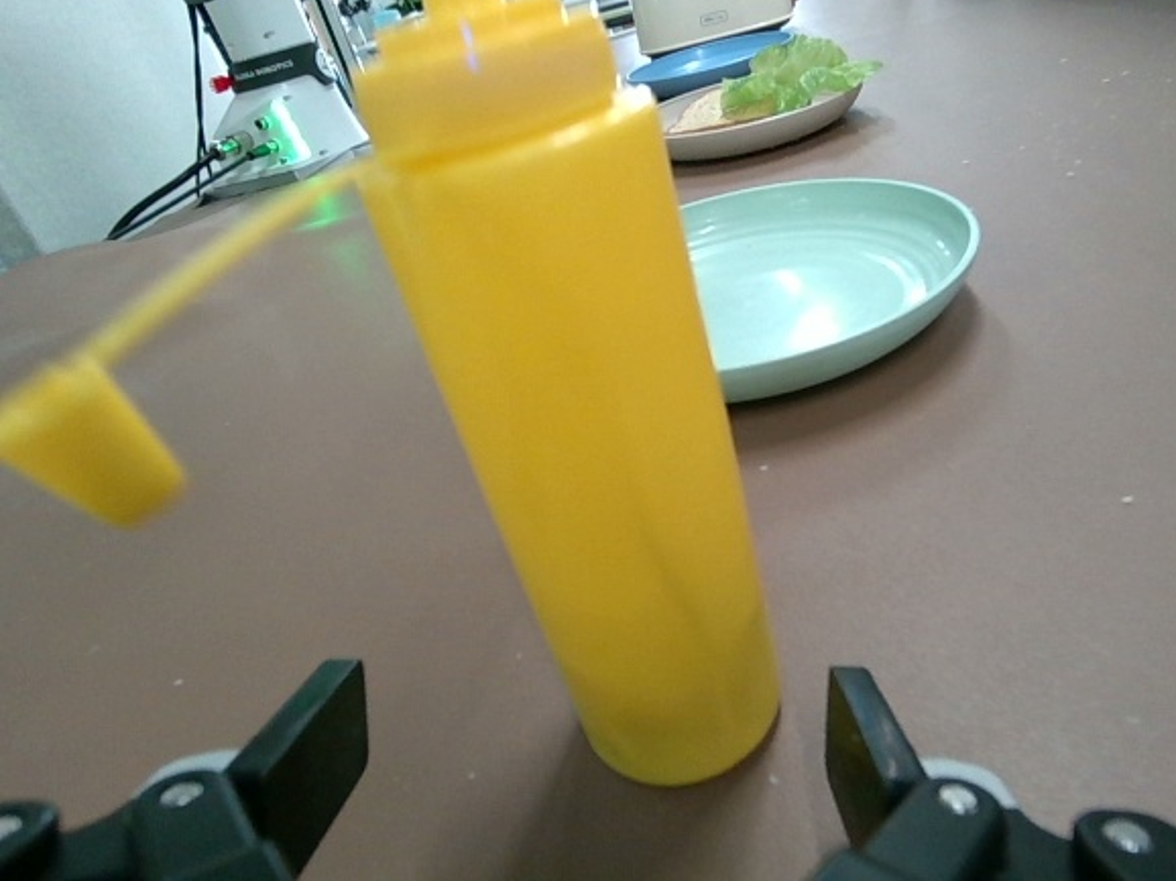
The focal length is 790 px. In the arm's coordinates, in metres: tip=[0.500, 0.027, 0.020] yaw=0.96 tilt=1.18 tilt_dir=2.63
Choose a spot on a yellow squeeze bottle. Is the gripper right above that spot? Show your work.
Yellow squeeze bottle: pixel (517, 188)
Going straight down, the gripper lands at: (604, 682)
Error right in the picture ≈ 0.019 m (as if seen from straight overhead; perspective puts the point's pixel left of the landing spot)
Error up in the picture ≈ -0.010 m (as if seen from straight overhead; perspective puts the point's pixel above the landing spot)
Picture right, in the arm's axes = (cos(yaw), sin(yaw)) = (cos(0.96), sin(0.96)) = (0.574, 0.819)
Picture up, in the arm's axes = (-sin(yaw), cos(yaw)) = (-0.819, 0.574)
Move = error right × picture right + error up × picture up = 0.019 × (0.574, 0.819) + (-0.010) × (-0.819, 0.574) = (0.019, 0.010) m
Goal = tip + move = (0.500, 0.027) + (0.019, 0.010) = (0.519, 0.037) m
Distance to move = √(0.019² + 0.010²) = 0.021 m
Lined up (within 0.02 m)? 0.021 ≥ 0.02, so no
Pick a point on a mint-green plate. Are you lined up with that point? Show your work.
Mint-green plate: pixel (820, 271)
Going straight down, the gripper lands at: (604, 682)
Error right in the picture ≈ 0.089 m
Error up in the picture ≈ 0.232 m
Picture right, in the arm's axes = (cos(yaw), sin(yaw)) = (cos(0.96), sin(0.96)) = (0.574, 0.819)
Picture up, in the arm's axes = (-sin(yaw), cos(yaw)) = (-0.819, 0.574)
Move = error right × picture right + error up × picture up = 0.089 × (0.574, 0.819) + 0.232 × (-0.819, 0.574) = (-0.139, 0.206) m
Goal = tip + move = (0.500, 0.027) + (-0.139, 0.206) = (0.361, 0.233) m
Distance to move = √((-0.139)² + 0.206²) = 0.249 m
Lined up (within 0.02 m)? 0.249 ≥ 0.02, so no
